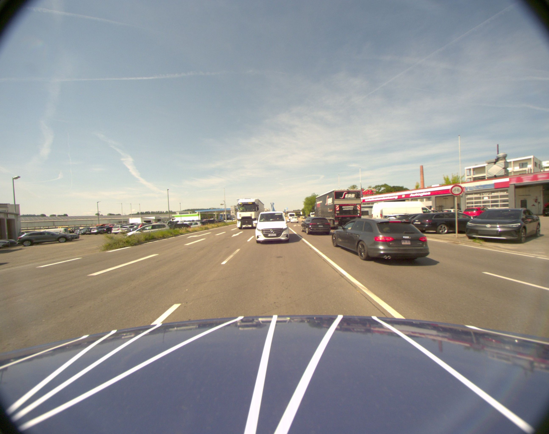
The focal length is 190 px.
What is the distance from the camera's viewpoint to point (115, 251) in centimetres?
1106

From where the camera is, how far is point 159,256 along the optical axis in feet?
29.5

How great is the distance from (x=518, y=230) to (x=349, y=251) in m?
8.24

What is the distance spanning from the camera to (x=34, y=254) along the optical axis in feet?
46.2

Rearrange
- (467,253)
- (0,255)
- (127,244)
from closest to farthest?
1. (467,253)
2. (127,244)
3. (0,255)

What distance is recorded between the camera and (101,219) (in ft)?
252

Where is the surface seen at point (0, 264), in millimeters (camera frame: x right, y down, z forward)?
(-15420, 2523, 10828)

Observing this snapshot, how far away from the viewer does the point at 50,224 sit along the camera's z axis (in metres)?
65.8

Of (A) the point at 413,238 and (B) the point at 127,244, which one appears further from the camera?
(B) the point at 127,244

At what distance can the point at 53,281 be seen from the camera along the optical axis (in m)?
5.74

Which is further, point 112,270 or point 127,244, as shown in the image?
point 127,244

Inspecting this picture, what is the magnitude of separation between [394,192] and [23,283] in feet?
173

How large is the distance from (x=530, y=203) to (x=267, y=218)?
124 feet

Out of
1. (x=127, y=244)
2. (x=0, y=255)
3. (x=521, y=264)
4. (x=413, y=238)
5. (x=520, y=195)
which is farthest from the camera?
(x=520, y=195)

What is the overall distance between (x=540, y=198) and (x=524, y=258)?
31.7 meters

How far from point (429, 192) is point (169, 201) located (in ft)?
154

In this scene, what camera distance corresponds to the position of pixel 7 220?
26116 mm

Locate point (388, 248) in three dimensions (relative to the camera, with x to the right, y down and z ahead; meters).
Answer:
(2.89, 0.75, 4.93)

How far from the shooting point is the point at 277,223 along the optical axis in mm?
12147

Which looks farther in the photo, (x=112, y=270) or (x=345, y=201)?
(x=345, y=201)

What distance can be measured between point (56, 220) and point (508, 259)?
103 m

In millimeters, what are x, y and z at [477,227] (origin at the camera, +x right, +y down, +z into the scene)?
(10201, 429, 9759)

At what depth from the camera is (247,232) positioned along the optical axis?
20372mm
